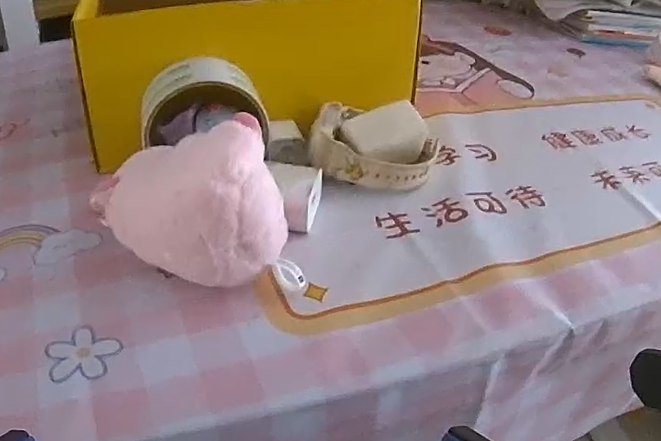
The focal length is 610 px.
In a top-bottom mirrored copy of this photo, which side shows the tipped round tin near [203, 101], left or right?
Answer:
Left
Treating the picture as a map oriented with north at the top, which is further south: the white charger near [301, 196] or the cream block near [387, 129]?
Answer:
The white charger
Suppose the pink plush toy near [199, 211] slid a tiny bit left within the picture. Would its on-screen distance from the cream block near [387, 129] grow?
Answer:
Yes
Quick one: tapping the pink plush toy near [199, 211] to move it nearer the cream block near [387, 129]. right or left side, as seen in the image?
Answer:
Left
